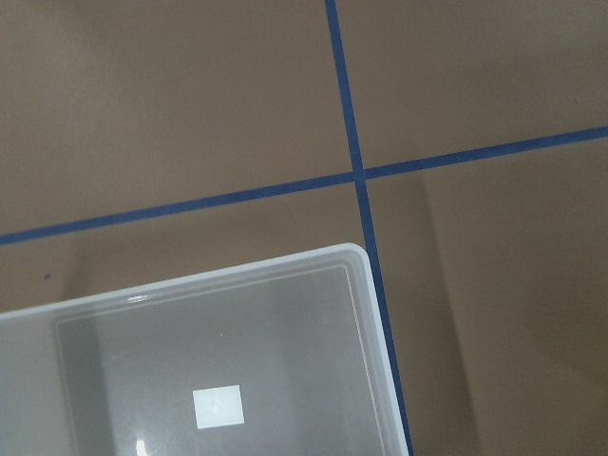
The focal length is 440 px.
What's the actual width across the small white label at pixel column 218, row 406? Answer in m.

I'd estimate 0.044 m.

